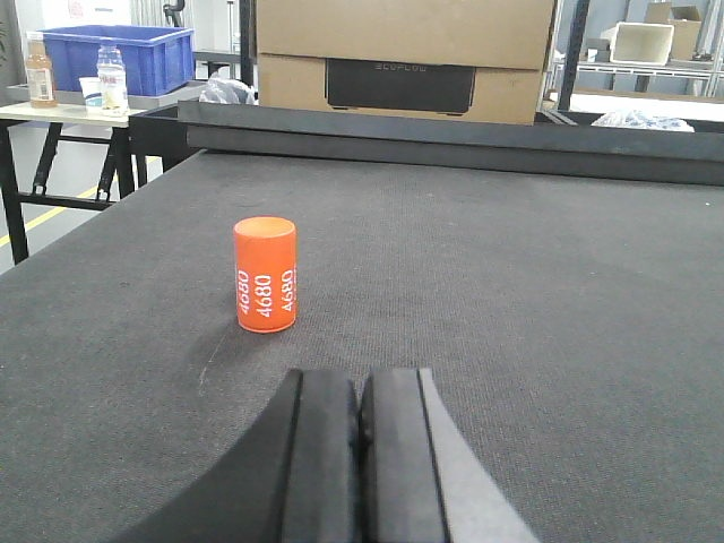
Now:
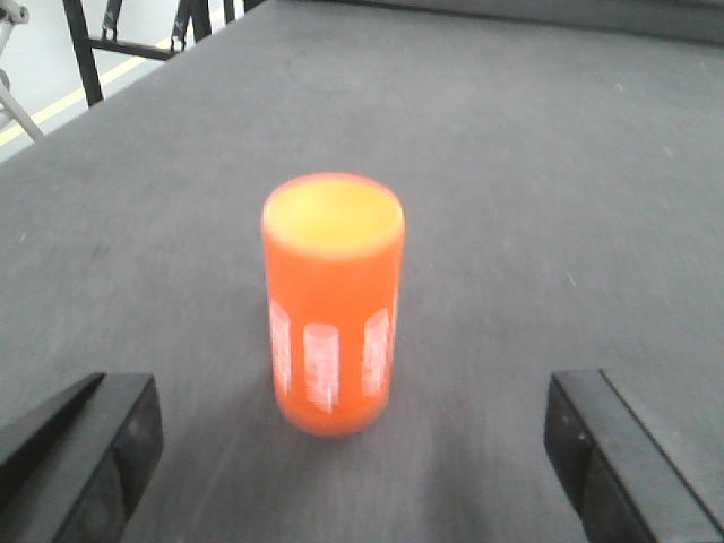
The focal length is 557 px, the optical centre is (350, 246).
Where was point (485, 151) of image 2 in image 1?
[348, 227]
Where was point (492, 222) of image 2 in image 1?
[350, 256]
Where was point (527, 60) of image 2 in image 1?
[375, 183]
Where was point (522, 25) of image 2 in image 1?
[373, 164]
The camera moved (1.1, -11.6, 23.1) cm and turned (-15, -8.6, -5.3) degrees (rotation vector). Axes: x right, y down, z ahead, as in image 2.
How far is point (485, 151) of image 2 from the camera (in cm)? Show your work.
Same point in image 1: (348, 227)
Lens distortion: small
Corrected for the turn = (348, 227) rotated by (15, 8.6, 5.3) degrees = (443, 79)
Parallax in y = 79 - 151 = -72 px
Pixels from centre = 79 - 246 = -167 px
Depth = (focal length · move down - pixels from centre · move ahead) / parallax = (557 · (-11.6) - (-167) · 23.1) / (-72) = (-6461.2 - (-3857.7)) / (-72) = -2603.5 / (-72) = 36.2 cm
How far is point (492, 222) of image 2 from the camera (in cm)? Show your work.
Same point in image 1: (350, 256)
Lens distortion: small
Corrected for the turn = (350, 256) rotated by (15, 8.6, 5.3) degrees = (442, 111)
Parallax in y = 111 - 222 = -111 px
Pixels from centre = 111 - 246 = -135 px
Depth = (focal length · move down - pixels from centre · move ahead) / parallax = (557 · (-11.6) - (-135) · 23.1) / (-111) = (-6461.2 - (-3118.5)) / (-111) = -3342.7 / (-111) = 30.1 cm
